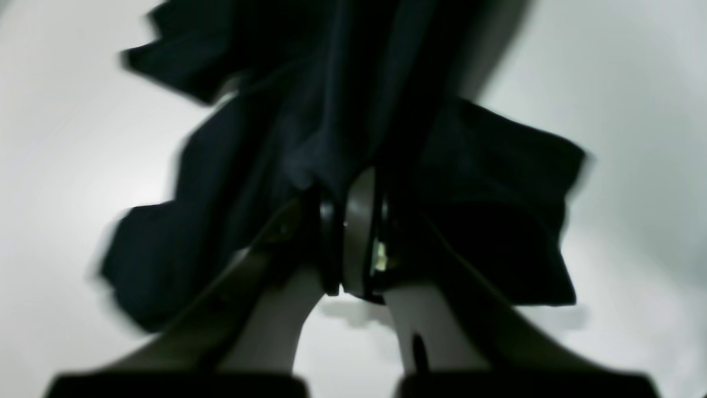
Which would the camera see as farther away: the surface at (x=167, y=177) or the surface at (x=650, y=198)?
(A) the surface at (x=167, y=177) (B) the surface at (x=650, y=198)
(A) the surface at (x=167, y=177)
whats closer to the camera the surface at (x=204, y=111) or the surface at (x=683, y=358)
(A) the surface at (x=204, y=111) (B) the surface at (x=683, y=358)
(B) the surface at (x=683, y=358)
How far is the surface at (x=111, y=147) from me, looking through this camera?
(A) 133 centimeters (B) 64 centimeters (C) 31 centimeters (D) 15 centimeters
(C) 31 centimeters
how far the surface at (x=683, y=358) from the surface at (x=650, y=198)
(A) 11 centimeters (B) 2 centimeters (C) 5 centimeters (D) 1 centimeter
(A) 11 centimeters
